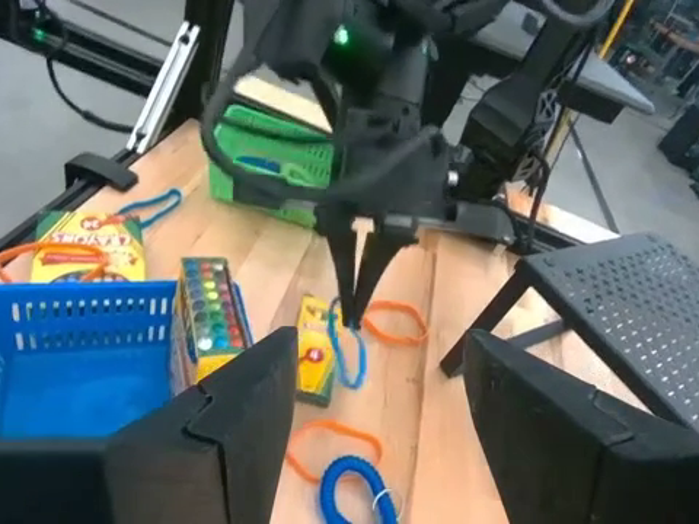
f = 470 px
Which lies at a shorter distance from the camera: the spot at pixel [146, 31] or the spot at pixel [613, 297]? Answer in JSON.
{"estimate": "spot at pixel [613, 297]"}
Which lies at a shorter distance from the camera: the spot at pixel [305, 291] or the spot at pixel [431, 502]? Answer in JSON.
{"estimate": "spot at pixel [431, 502]"}
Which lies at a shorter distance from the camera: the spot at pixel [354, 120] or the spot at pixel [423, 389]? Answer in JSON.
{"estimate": "spot at pixel [354, 120]"}
